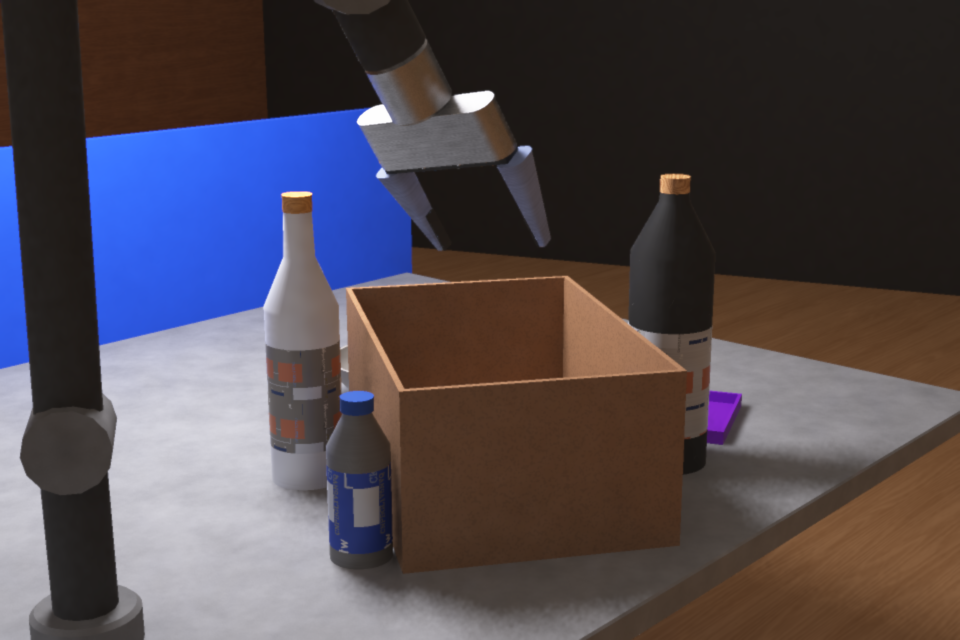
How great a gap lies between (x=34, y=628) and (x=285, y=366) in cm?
39.0

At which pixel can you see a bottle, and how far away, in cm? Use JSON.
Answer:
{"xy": [359, 486], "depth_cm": 113.2}

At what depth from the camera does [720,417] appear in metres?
1.531

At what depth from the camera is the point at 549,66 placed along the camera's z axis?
16.256 feet

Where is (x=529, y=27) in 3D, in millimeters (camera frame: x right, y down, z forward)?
(190, -1121, 4949)

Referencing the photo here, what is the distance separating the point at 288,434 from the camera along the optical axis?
1.315 meters

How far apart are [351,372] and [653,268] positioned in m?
0.368

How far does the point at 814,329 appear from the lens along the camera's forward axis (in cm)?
414.1

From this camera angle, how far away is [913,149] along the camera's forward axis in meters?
4.499

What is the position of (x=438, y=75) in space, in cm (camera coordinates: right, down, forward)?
(-3.0, -17.4, 92.1)

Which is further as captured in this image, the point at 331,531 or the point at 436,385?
the point at 436,385

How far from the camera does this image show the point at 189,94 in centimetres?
499.3

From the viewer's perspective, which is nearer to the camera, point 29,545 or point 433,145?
point 433,145

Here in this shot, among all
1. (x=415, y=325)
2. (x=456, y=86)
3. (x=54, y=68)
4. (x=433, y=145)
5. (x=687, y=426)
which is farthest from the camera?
(x=456, y=86)

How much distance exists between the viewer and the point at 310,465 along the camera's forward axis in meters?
1.322

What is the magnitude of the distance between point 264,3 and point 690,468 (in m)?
4.424

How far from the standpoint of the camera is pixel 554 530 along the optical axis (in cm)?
116.6

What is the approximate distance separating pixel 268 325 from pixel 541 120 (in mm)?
3831
